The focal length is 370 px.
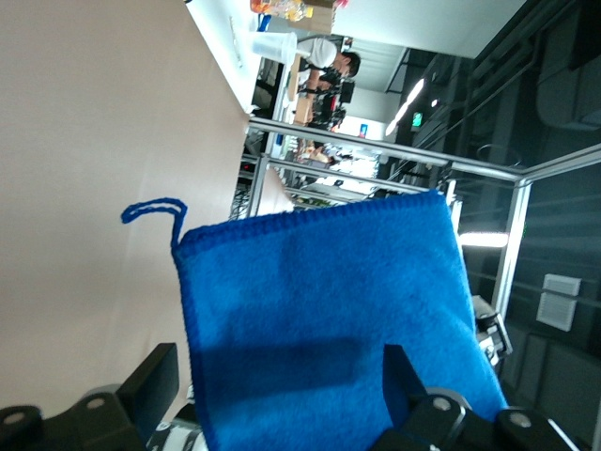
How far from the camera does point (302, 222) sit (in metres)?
0.175

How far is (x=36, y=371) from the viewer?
553 mm

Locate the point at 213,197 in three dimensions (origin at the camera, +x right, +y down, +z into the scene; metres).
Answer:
(-0.312, -0.110, 1.266)

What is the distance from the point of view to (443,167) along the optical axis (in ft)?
4.803

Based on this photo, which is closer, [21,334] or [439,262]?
[439,262]

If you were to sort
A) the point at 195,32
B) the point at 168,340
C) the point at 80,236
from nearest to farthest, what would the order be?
1. the point at 80,236
2. the point at 195,32
3. the point at 168,340

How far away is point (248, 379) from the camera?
0.518 feet

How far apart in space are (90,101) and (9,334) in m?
0.352

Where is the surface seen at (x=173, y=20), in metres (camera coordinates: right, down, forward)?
(-0.270, -0.434, 0.748)

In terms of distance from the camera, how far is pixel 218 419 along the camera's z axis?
5.99 inches

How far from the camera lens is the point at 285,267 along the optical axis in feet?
0.557

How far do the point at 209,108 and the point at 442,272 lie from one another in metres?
1.024

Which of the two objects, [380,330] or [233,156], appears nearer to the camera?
[380,330]

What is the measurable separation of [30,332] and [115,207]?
9.78 inches

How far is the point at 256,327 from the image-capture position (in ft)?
0.536

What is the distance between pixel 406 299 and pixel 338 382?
0.162ft

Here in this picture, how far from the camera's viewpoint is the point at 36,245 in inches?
19.76
